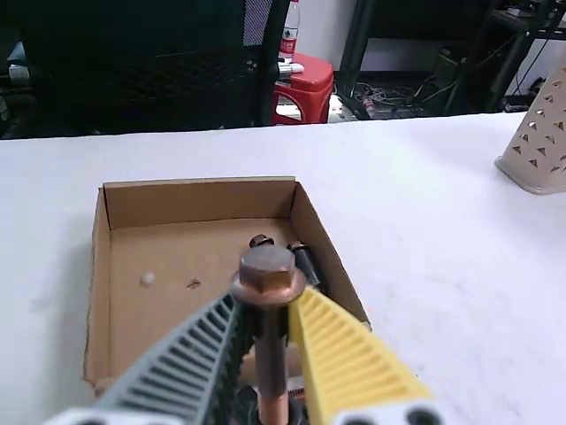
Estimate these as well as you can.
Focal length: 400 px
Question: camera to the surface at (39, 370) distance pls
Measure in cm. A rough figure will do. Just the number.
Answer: 23

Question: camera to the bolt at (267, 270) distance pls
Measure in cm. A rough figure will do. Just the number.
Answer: 11

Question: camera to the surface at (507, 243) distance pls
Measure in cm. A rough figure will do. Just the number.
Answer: 43

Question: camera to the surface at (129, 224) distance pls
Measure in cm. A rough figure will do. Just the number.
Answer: 32

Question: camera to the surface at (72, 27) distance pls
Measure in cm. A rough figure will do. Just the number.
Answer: 59

